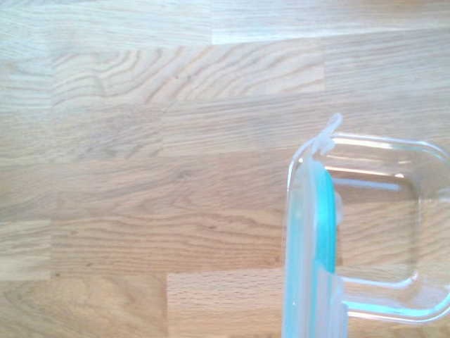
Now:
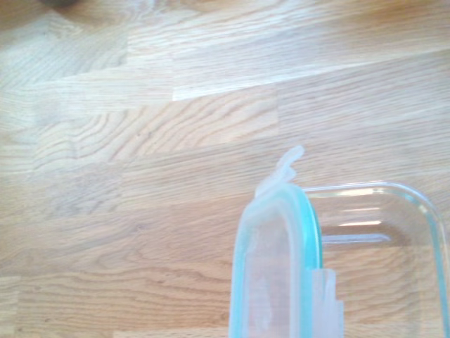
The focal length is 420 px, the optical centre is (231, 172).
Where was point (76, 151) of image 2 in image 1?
[104, 88]
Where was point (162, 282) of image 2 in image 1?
[215, 228]
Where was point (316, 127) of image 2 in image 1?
[361, 86]
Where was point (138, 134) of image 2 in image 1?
[177, 77]
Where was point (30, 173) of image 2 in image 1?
[48, 110]
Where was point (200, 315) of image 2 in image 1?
[254, 256]
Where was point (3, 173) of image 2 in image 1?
[12, 107]
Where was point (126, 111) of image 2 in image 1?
[160, 50]
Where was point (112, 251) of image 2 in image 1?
[158, 197]
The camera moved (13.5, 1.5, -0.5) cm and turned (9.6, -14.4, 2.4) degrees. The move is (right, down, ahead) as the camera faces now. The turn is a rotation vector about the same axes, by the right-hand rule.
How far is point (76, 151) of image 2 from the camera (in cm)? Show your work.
Match in image 1: (104, 88)
Lens distortion: small
Corrected for the turn = (104, 88) rotated by (-9.6, 14.4, -2.4) degrees = (213, 165)
Parallax in x = 213 - 76 = 137 px
Pixels from centre = 213 - 231 = -18 px
Depth = (focal length * move right - pixels from centre * move ahead) / parallax = (420 * 13.5 - (-18) * (-0.5)) / 137 = (5670 - 9) / 137 = 5661 / 137 = 41.3 cm
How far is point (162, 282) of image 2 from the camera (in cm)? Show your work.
Match in image 1: (215, 228)
Lens distortion: small
Corrected for the turn = (215, 228) rotated by (-9.6, 14.4, -2.4) degrees = (328, 303)
Parallax in x = 328 - 162 = 166 px
Pixels from centre = 328 - 231 = 97 px
Depth = (focal length * move right - pixels from centre * move ahead) / parallax = (420 * 13.5 - 97 * (-0.5)) / 166 = (5670 - (-48.5)) / 166 = 5718.5 / 166 = 34.4 cm
